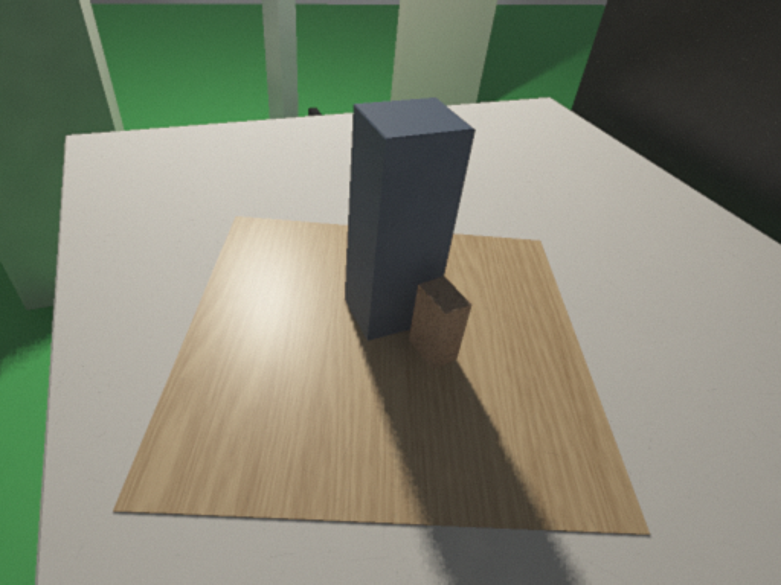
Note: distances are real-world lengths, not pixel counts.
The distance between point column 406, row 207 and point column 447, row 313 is 3 in.
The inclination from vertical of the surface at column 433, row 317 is 0°.
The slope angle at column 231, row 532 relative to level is 0°.
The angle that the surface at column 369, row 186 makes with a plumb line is 0°.
